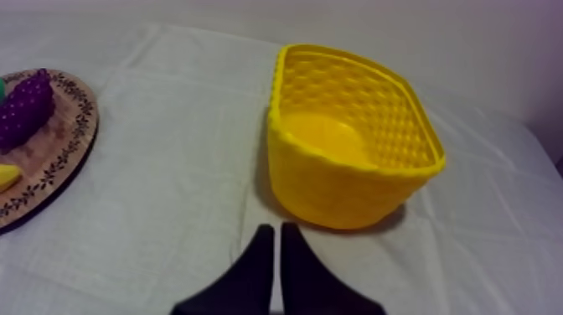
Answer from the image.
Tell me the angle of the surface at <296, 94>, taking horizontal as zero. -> about 82 deg
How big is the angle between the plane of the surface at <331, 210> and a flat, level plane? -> about 83 deg
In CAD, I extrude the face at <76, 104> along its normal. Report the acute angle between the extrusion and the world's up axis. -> about 7 deg
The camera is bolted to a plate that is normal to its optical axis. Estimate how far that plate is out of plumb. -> about 43 deg
